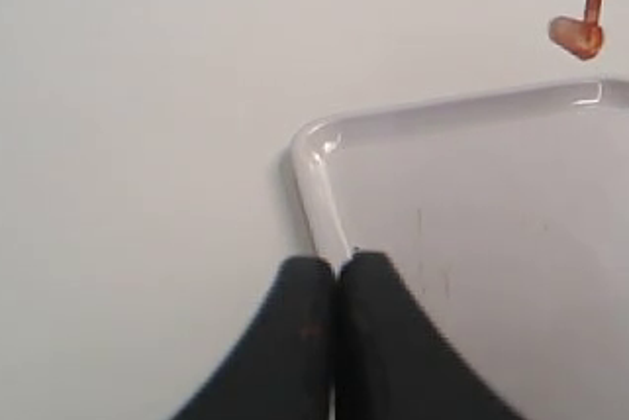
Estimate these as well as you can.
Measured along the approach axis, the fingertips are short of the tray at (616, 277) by 23.4 centimetres.
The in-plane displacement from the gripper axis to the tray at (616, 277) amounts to 11.3 centimetres right and 12.6 centimetres down.
